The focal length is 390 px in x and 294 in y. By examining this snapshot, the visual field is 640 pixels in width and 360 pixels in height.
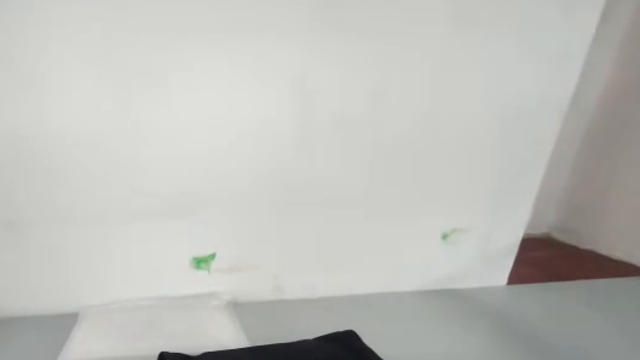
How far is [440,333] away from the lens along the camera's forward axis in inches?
20.49

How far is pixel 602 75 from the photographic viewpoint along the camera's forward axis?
2617 mm

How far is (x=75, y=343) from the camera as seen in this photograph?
33.8 cm

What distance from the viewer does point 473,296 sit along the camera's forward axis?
61.0 cm

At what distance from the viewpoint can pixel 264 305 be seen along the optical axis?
52.0cm

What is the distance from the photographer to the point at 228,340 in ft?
1.348

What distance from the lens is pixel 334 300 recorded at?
0.573 meters
